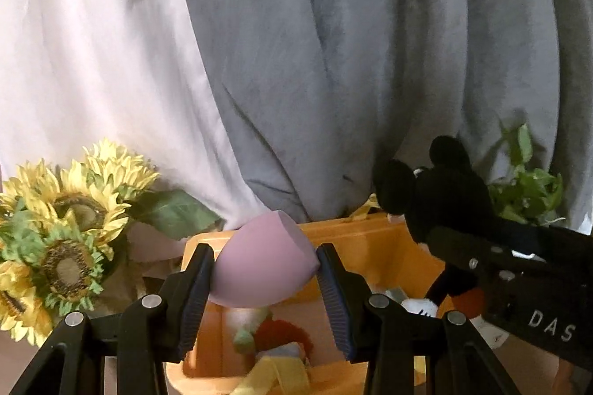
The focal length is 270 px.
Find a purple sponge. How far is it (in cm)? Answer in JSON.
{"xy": [260, 269], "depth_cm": 10.2}
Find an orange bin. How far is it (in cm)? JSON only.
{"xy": [378, 247], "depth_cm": 32.9}
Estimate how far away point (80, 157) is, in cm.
29.9
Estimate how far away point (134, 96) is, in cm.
26.8
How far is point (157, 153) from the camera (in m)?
0.306
